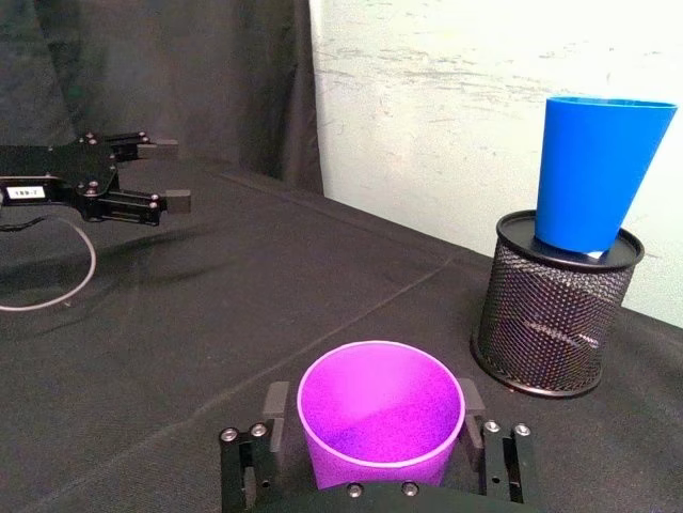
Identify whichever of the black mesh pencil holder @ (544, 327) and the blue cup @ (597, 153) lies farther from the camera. The black mesh pencil holder
